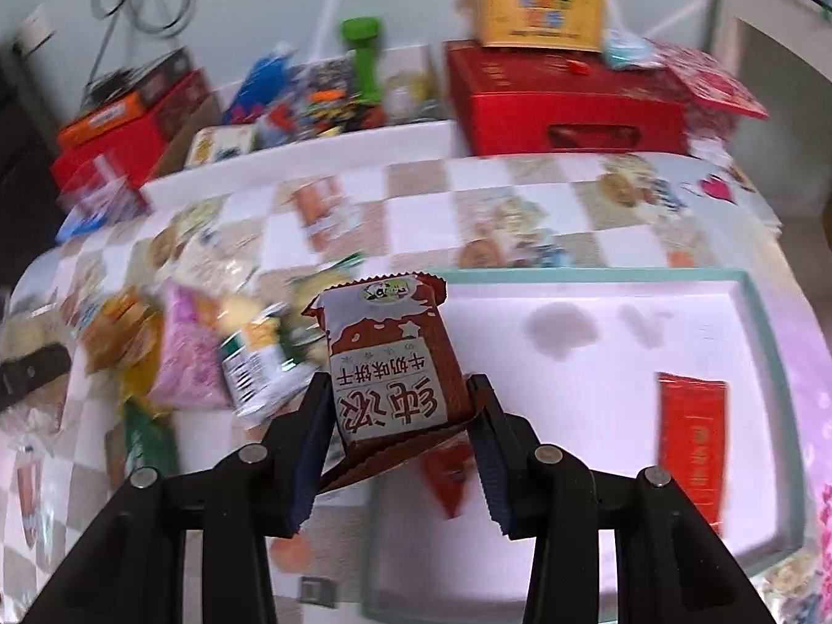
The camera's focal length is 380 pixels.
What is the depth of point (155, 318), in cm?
26.7
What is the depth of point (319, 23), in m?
0.534
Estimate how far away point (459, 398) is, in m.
0.099
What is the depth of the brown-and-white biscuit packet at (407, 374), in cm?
10.9
